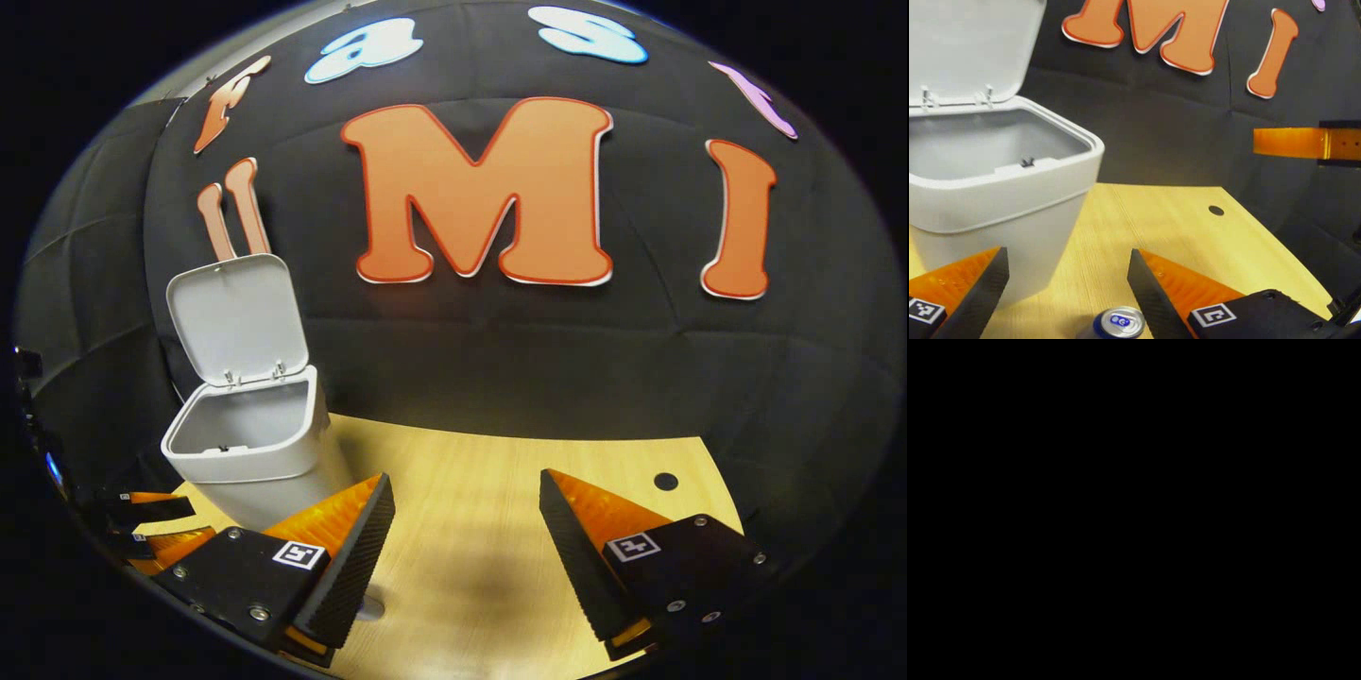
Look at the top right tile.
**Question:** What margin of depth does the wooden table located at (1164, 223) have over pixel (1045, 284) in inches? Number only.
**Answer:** 11.2

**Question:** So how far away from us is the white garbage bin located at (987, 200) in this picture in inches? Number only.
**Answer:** 6.5

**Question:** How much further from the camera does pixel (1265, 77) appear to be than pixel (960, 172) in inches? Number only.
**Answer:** 11.8

